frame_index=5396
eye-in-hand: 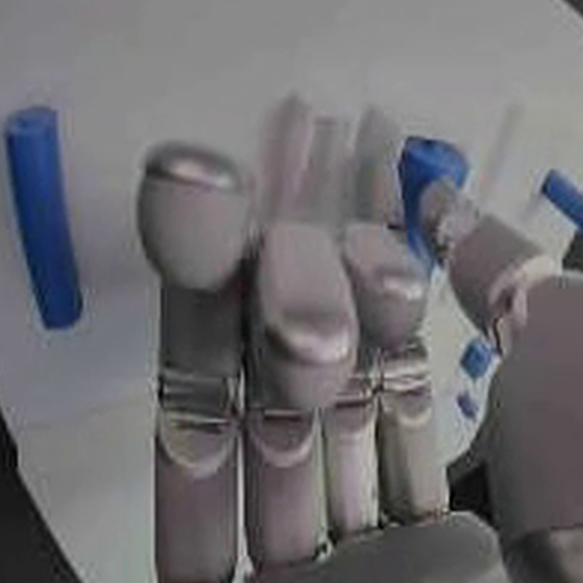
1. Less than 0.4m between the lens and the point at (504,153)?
yes
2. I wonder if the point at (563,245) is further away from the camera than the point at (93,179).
yes
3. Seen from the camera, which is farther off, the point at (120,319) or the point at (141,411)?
point at (141,411)
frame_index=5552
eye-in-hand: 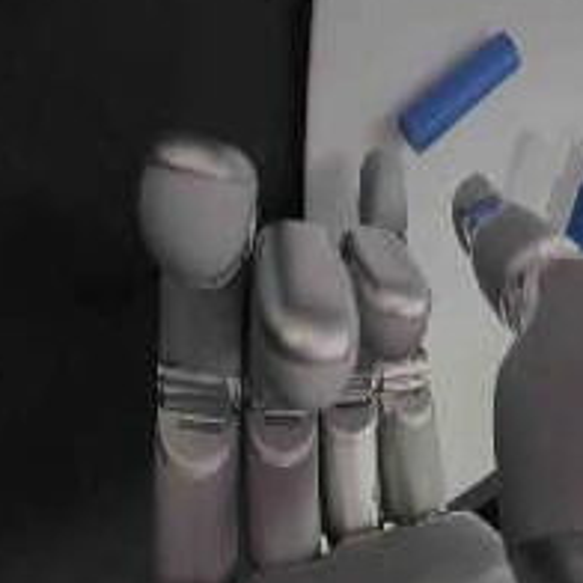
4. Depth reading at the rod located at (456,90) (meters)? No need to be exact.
0.13
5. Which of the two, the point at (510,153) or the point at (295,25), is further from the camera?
point at (510,153)
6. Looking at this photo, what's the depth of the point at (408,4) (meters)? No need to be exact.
0.12
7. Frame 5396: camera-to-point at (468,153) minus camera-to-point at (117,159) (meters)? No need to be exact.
0.05
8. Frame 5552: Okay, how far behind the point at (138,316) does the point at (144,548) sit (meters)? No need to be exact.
0.07
